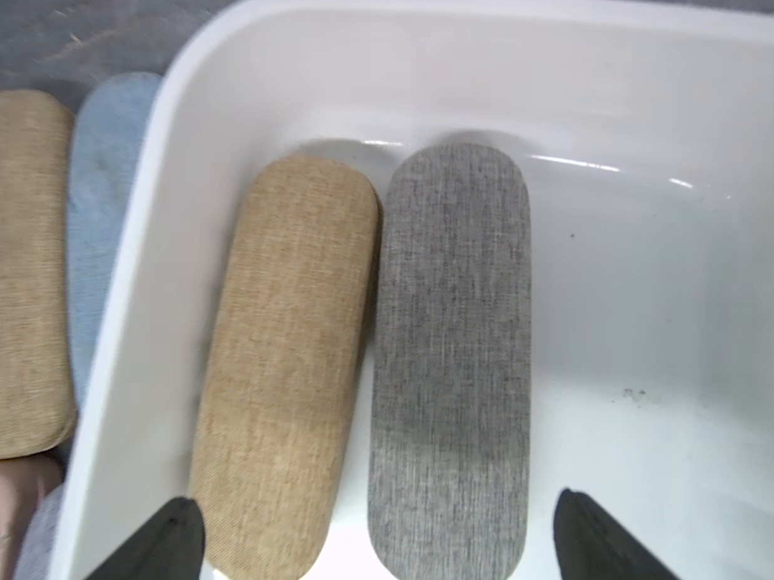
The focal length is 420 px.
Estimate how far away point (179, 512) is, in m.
0.09
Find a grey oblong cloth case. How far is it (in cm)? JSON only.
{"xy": [455, 266], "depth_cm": 15.7}
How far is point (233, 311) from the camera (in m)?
0.17
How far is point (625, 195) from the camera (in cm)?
18.7
